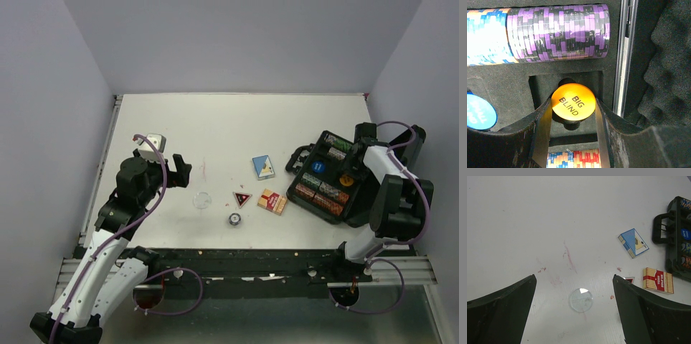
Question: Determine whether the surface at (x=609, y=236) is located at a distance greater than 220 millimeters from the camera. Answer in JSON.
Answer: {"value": true}

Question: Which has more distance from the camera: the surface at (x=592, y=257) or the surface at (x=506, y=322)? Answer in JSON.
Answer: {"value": "surface at (x=592, y=257)"}

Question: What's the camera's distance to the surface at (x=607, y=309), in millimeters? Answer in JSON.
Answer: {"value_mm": 381}

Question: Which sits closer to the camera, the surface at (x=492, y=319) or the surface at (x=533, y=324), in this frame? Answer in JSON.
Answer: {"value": "surface at (x=492, y=319)"}

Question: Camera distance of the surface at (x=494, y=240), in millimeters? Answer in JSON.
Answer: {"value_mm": 396}

